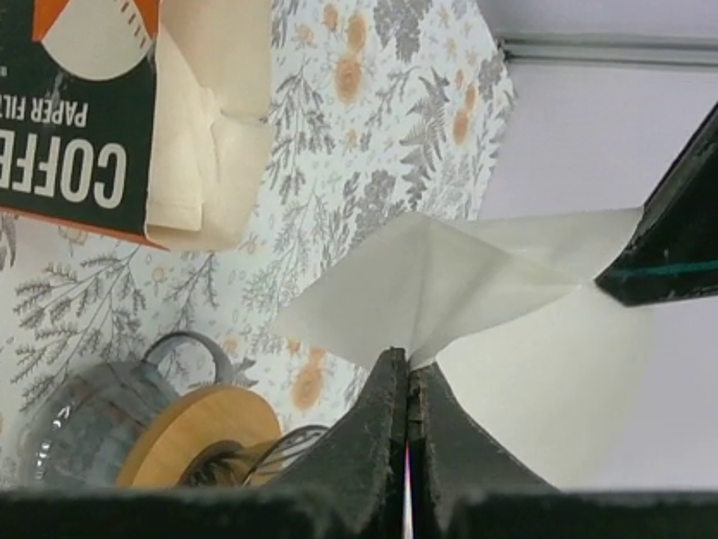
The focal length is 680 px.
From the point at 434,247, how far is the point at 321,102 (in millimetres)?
430

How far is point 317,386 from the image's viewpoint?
64.0 centimetres

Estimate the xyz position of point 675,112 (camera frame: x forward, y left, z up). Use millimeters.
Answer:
(803, -391, 193)

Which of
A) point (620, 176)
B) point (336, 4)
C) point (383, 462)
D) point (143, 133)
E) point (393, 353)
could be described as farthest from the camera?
point (620, 176)

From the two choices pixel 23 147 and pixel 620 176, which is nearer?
pixel 23 147

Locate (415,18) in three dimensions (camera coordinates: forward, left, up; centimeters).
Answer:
(66.7, -5.7, 24.8)

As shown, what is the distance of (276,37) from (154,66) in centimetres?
25.0

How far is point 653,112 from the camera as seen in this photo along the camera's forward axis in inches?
32.17

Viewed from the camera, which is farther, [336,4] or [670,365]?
[670,365]

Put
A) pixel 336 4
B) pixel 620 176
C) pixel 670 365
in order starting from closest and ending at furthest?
pixel 336 4 < pixel 670 365 < pixel 620 176

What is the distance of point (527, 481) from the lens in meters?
0.077

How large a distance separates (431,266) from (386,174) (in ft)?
1.718

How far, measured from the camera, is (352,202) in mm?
635

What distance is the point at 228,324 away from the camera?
523 mm

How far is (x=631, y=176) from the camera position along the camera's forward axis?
31.72 inches

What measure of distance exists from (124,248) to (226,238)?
0.128 metres

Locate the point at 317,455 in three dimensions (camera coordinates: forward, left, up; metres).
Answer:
(0.089, 0.005, -0.024)

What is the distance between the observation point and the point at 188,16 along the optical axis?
33.1 centimetres

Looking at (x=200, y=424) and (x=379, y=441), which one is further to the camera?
(x=200, y=424)

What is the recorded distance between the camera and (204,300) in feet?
1.634

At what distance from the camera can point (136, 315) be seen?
17.74 inches

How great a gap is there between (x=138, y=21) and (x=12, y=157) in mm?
97

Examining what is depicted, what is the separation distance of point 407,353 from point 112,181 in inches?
7.77
